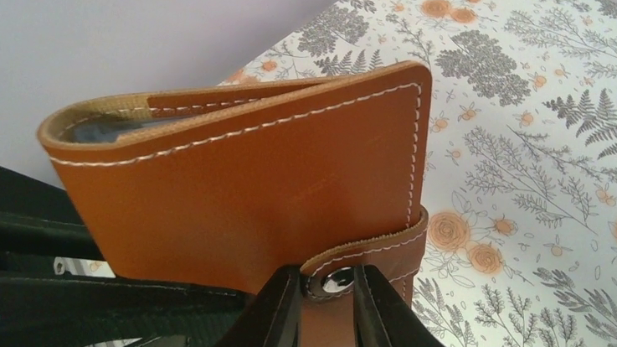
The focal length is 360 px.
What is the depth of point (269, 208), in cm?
7.6
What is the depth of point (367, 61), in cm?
48.0
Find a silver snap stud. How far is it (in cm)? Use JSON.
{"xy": [336, 282], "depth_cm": 9.5}
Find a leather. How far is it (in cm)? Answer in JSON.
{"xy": [225, 194], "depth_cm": 7.1}
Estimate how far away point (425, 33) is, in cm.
48.8
